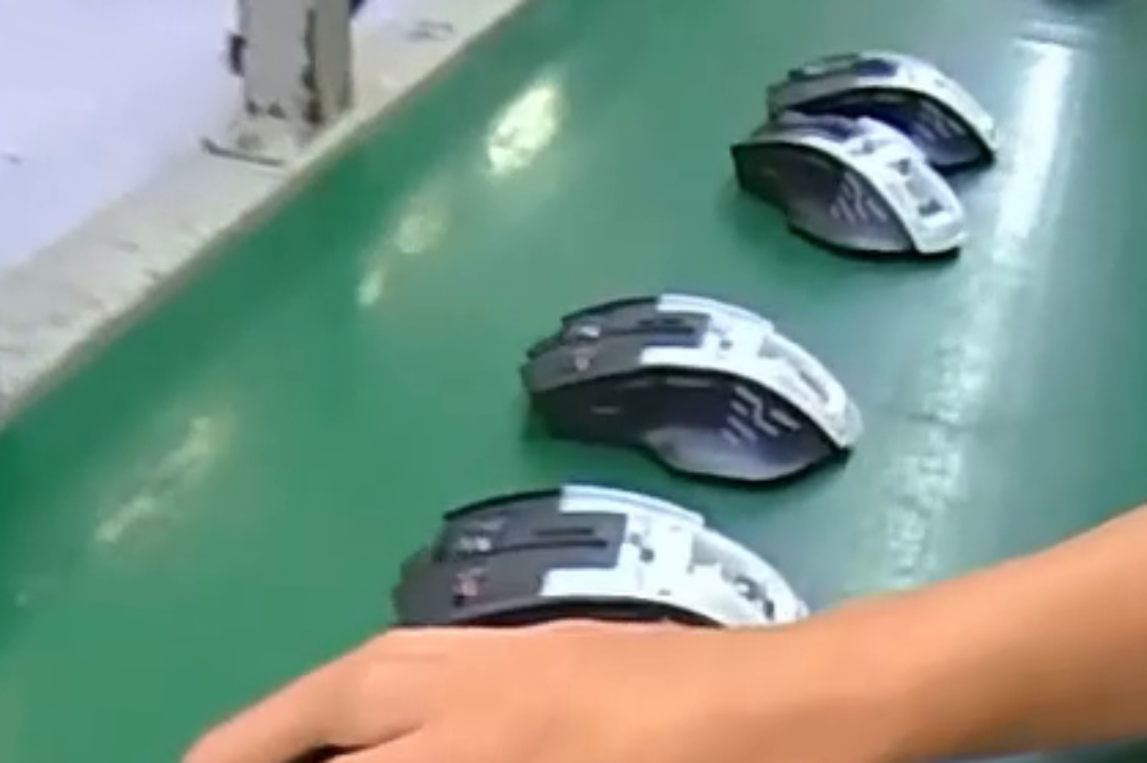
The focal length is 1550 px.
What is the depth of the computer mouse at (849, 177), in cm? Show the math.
Opposite edges: (735, 177), (956, 192)
Real size: about 10.1 cm
Size in pixels = sqrt((956 - 735)^2 + (192 - 177)^2) = 222 px
Depth = focal length * real size / size in pixels = 1550 * 10.1 / 222 = 70.5 cm
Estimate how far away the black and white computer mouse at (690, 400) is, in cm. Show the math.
Opposite edges: (530, 346), (854, 445)
Real size: about 11.9 cm
Size in pixels = sqrt((854 - 530)^2 + (445 - 346)^2) = 339 px
Depth = focal length * real size / size in pixels = 1550 * 11.9 / 339 = 54.4 cm
